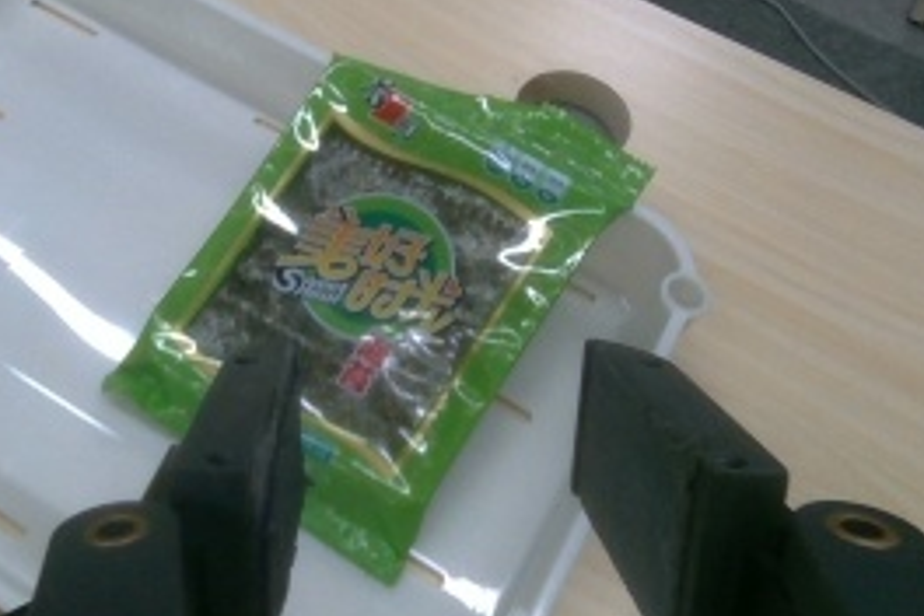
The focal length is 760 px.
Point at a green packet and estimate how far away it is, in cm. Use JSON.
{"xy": [428, 197], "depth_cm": 25.4}
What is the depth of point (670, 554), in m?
0.074
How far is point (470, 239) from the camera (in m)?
0.249
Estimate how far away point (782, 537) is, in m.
0.069
